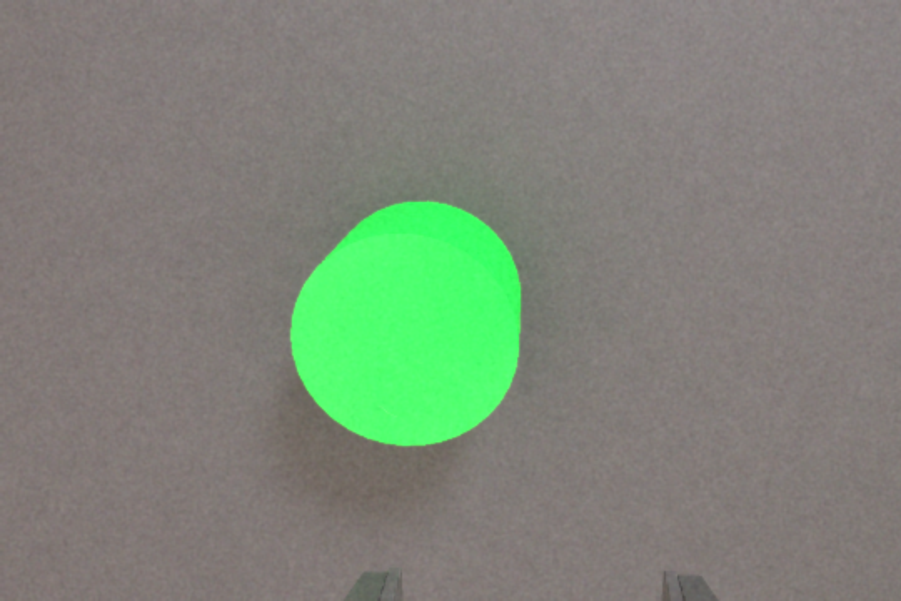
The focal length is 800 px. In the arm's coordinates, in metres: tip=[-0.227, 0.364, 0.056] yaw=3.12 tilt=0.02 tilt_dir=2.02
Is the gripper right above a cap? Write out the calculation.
Cap: at (411, 324)
Spot straight below the gripper: (531, 439)
Offset right in the picture ~ -0.023 m
Offset up in the picture ~ 0.041 m
Picture right, in the arm's axes = (cos(yaw), sin(yaw)) = (cos(3.12), sin(3.12)) = (-1.000, 0.022)
Picture up, in the arm's axes = (-sin(yaw), cos(yaw)) = (-0.022, -1.000)
Move = offset right * picture right + offset up * picture up = -0.023 * (-1.000, 0.022) + 0.041 * (-0.022, -1.000) = (0.022, -0.042) m
Target = tip + move = (-0.227, 0.364) + (0.022, -0.042) = (-0.205, 0.322) m
Length of the move = sqrt(0.022**2 + (-0.042)**2) = 0.047 m
Lined up (within 0.02 m)? 0.047 >= 0.02, so no
